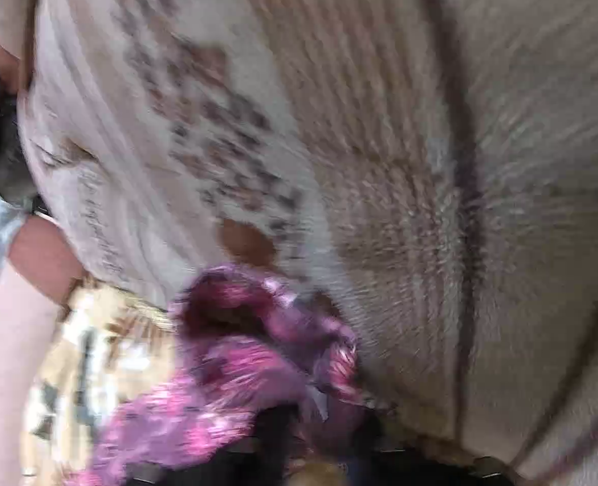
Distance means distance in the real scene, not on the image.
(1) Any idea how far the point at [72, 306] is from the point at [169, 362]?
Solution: 27.3 cm
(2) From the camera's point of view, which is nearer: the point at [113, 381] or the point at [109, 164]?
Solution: the point at [109, 164]
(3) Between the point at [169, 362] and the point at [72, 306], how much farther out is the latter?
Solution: 14.3 cm
